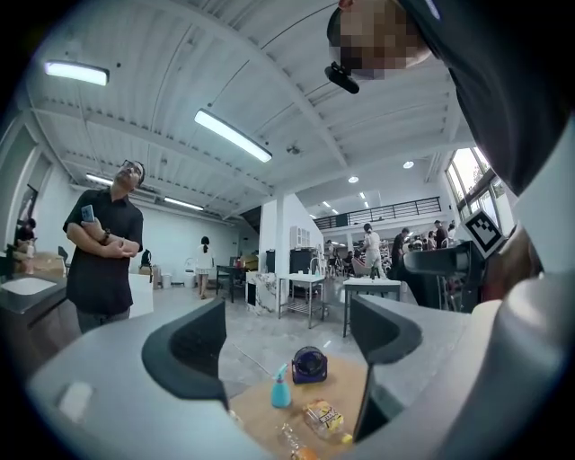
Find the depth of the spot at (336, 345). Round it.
About 131 cm.
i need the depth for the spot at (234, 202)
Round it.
About 420 cm.
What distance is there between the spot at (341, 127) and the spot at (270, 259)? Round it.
About 298 cm.
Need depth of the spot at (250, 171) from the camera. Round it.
About 266 cm.
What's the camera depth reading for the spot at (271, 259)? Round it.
About 323 cm.
